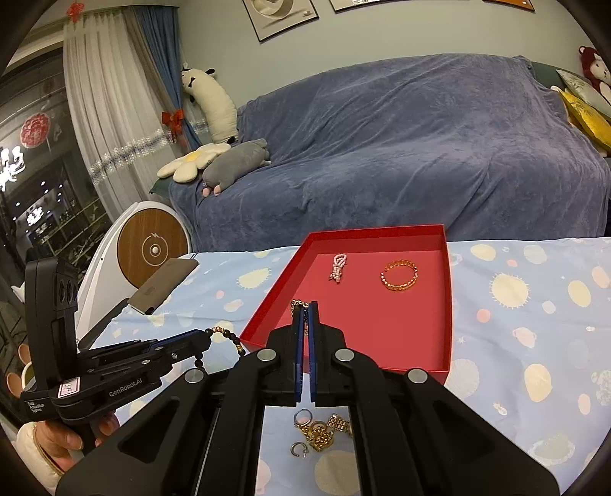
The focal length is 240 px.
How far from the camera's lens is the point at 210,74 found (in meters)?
1.450

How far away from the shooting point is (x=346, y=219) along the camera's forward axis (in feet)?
2.810

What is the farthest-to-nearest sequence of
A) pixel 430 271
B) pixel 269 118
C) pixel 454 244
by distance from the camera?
pixel 269 118, pixel 454 244, pixel 430 271

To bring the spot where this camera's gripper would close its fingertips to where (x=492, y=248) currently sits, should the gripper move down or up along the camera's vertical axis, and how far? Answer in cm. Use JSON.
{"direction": "up", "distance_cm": 3.5}

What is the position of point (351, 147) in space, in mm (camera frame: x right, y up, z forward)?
(219, 482, 1050)

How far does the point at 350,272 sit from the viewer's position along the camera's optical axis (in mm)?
381

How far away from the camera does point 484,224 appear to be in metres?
0.622

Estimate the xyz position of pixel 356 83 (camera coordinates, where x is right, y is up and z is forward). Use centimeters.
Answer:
(27.8, 90.5, 104.7)

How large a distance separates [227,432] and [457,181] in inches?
32.39

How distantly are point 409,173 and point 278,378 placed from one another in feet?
2.589

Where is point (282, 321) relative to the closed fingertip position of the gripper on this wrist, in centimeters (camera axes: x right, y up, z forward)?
(-3.6, -7.3, 21.1)

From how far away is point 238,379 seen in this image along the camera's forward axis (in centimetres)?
6.5

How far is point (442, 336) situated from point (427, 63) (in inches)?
54.58

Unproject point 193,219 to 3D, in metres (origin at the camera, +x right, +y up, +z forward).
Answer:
(-0.642, 0.159, 1.232)

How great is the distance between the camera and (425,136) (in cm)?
87.0

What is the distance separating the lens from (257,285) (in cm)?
42.8

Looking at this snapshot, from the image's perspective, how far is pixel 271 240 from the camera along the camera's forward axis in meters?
1.054

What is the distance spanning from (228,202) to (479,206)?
1.066 m

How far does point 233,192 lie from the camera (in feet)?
3.620

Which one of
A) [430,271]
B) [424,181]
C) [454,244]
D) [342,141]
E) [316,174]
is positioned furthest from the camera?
[342,141]

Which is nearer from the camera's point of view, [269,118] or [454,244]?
[454,244]

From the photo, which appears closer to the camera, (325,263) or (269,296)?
(269,296)

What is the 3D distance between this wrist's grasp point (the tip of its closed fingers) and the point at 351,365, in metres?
0.059

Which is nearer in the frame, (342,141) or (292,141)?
(342,141)

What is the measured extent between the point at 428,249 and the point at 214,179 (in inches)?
44.80

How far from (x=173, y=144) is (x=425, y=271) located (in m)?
1.844

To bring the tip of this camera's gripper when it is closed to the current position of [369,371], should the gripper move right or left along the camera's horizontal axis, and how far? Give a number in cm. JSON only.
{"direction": "right", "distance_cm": 2.0}
